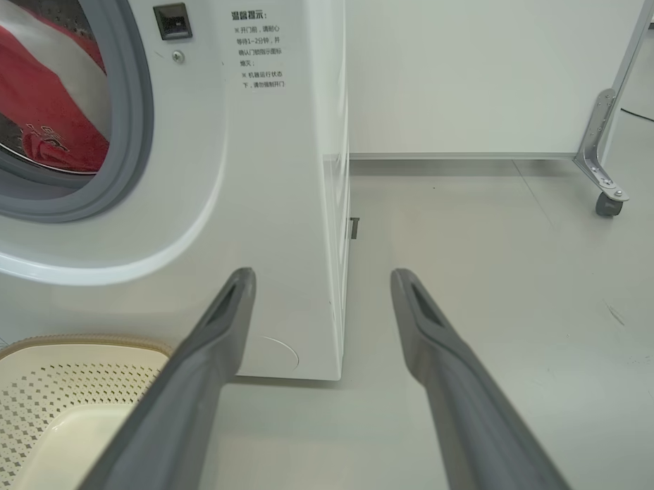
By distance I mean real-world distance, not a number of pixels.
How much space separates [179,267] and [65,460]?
1.075 feet

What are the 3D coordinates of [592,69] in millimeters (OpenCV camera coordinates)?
(533, -354, 705)

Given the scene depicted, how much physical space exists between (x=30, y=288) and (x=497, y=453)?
0.486 meters

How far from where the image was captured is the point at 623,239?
0.697 metres

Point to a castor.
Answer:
(609, 205)

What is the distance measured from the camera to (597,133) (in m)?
0.791

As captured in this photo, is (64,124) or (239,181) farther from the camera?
(64,124)

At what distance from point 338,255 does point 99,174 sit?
9.61 inches

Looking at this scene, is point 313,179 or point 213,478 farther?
point 213,478

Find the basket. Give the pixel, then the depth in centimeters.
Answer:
(20, 409), 40.9 centimeters

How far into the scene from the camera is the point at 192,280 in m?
0.345

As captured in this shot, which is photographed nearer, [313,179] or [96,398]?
[313,179]

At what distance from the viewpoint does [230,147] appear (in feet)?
0.810

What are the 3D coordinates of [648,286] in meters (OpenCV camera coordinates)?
(0.548, 0.072, 0.603)

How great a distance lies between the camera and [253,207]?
281mm

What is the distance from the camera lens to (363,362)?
1.689ft

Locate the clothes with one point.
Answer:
[13, 84]

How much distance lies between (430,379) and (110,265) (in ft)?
1.254

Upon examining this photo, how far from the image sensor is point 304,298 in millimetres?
354

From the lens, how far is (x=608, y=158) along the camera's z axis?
94.5cm

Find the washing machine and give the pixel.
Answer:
(253, 177)
